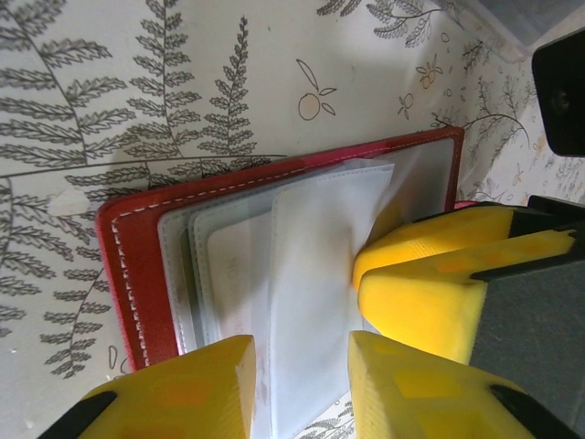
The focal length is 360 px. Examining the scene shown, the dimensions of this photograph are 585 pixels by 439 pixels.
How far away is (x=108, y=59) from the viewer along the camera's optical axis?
0.070 metres

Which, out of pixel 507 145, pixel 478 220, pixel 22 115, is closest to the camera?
pixel 22 115

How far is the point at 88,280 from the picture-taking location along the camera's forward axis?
0.080m

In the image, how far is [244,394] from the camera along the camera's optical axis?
78 mm

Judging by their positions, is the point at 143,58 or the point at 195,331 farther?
the point at 195,331

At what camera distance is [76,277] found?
7.8 centimetres

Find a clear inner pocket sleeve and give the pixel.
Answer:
[311, 274]

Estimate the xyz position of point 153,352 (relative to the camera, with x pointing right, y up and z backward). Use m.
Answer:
(-0.037, -0.034, -0.091)

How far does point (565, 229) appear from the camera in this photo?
0.108 m

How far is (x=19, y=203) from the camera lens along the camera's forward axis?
6.7 cm

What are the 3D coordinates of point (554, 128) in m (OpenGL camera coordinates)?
(0.101, 0.036, -0.137)

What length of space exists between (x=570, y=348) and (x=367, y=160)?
8.0 centimetres

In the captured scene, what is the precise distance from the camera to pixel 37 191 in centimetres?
6.9

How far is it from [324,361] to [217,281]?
0.239ft

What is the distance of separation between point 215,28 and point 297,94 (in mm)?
29

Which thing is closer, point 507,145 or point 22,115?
point 22,115

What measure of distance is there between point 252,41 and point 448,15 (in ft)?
0.304

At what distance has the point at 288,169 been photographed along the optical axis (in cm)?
10.6
